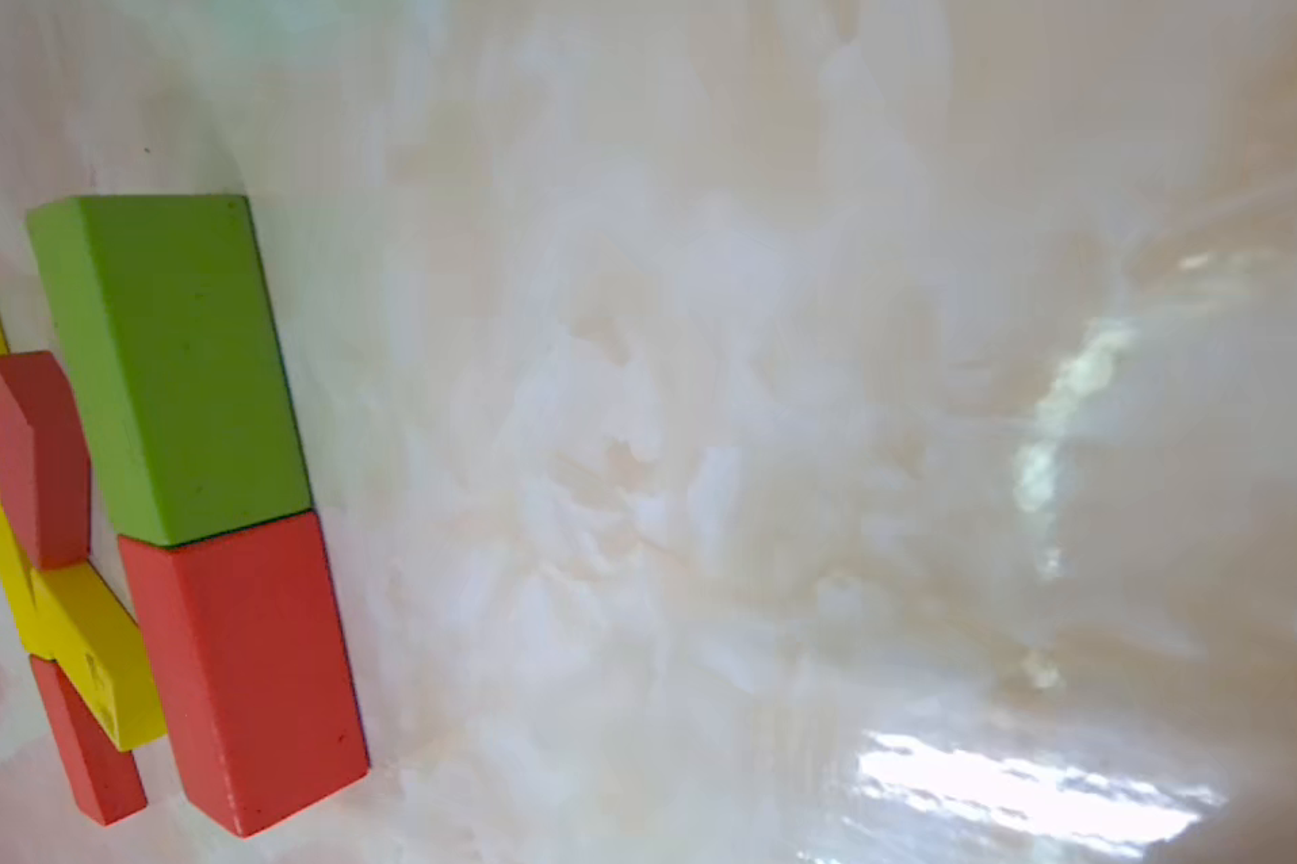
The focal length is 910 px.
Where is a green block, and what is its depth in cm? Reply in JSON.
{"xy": [146, 264], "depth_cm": 17.0}
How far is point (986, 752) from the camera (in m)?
0.112
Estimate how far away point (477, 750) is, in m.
0.183
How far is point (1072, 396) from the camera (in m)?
0.095
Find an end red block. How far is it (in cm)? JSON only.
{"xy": [102, 806], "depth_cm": 32.9}
